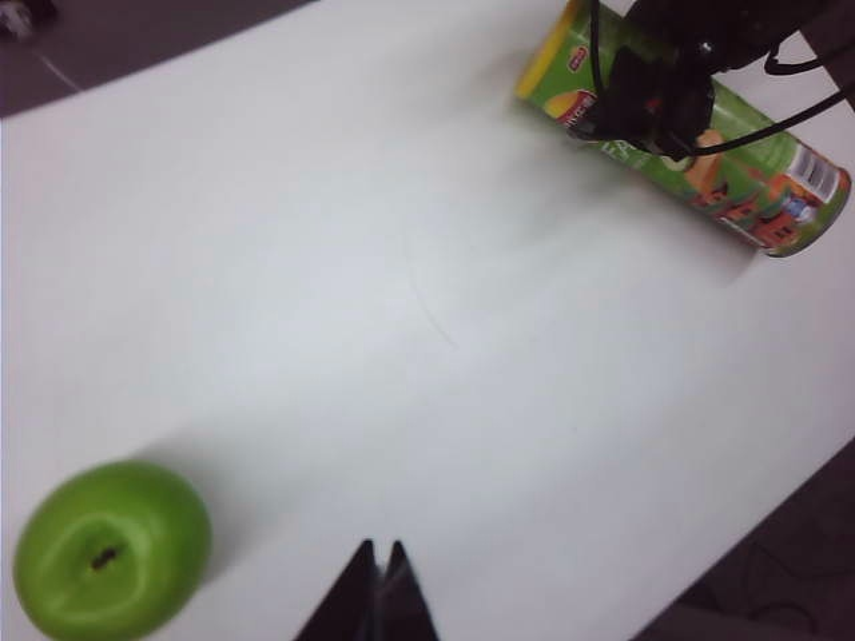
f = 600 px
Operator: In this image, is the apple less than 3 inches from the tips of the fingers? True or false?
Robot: False.
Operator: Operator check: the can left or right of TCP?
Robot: Right.
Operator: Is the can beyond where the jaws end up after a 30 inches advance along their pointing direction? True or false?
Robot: False.
